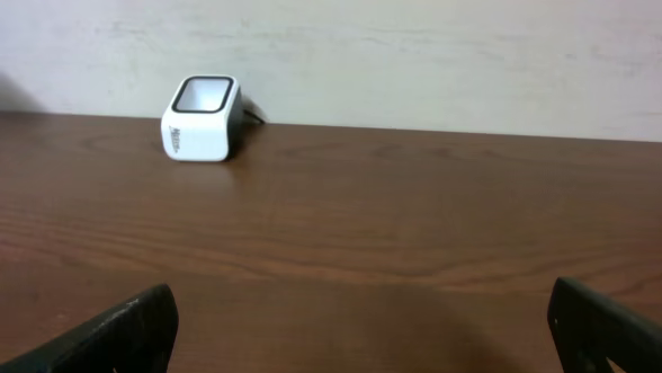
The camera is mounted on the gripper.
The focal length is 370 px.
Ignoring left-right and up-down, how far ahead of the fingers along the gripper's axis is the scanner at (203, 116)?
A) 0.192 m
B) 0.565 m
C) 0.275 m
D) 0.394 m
D)
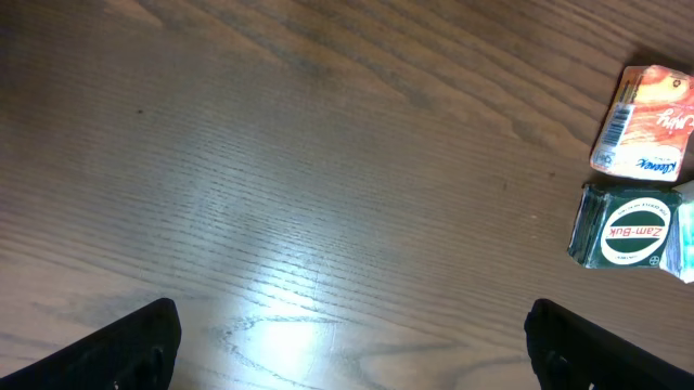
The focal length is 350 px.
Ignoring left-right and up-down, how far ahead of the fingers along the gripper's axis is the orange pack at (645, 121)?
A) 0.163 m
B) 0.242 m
A)
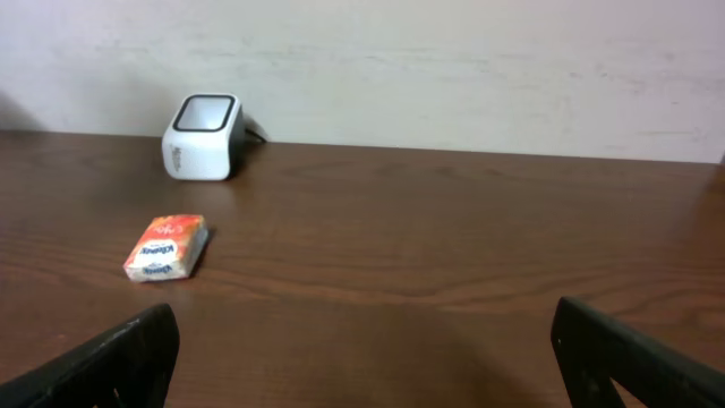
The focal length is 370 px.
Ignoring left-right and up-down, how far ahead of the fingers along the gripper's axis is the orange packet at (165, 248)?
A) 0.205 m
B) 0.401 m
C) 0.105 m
A)
